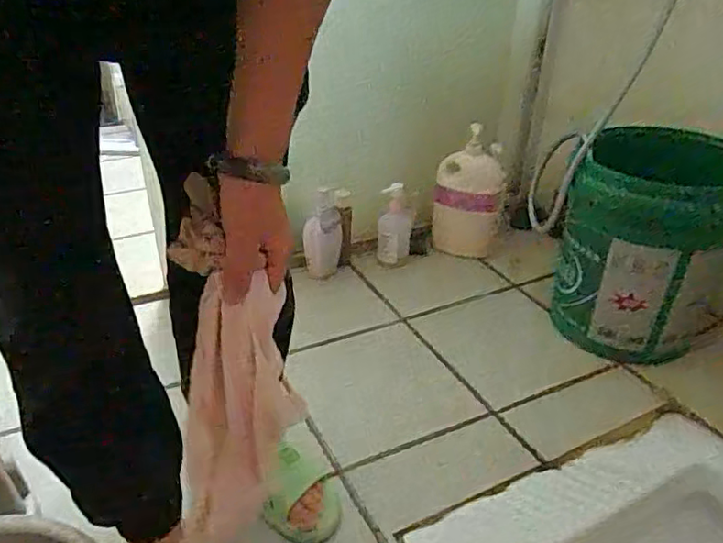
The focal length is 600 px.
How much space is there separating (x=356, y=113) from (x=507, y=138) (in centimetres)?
44.7

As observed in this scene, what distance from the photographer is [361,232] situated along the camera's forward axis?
1361mm

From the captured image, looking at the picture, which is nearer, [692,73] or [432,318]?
[692,73]

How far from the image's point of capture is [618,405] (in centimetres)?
105.0

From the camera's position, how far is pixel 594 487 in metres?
0.916

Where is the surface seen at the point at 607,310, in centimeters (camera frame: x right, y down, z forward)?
(44.9, 7.1, 112.5)

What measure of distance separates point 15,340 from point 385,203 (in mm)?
936

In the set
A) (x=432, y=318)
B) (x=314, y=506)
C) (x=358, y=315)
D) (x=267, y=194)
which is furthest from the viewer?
(x=432, y=318)

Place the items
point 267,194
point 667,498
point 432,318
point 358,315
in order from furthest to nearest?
point 432,318
point 358,315
point 667,498
point 267,194

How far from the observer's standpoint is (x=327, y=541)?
0.782m

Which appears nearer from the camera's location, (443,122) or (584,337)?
(584,337)

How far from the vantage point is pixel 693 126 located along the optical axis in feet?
3.897

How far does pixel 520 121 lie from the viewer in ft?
5.084

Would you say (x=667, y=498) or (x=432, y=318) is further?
(x=432, y=318)

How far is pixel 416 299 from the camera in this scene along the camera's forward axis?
1.490 meters

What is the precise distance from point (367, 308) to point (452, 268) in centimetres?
27.8

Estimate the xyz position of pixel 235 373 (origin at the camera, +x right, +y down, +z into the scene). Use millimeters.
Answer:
(-107, 87, 502)

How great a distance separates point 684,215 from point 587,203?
0.496ft

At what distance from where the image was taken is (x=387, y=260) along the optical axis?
1375 millimetres

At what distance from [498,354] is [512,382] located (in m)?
0.075

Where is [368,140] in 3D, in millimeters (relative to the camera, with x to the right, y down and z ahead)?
(16, -297, 1361)

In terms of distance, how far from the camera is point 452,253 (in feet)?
4.926

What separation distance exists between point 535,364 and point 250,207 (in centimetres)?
93.9
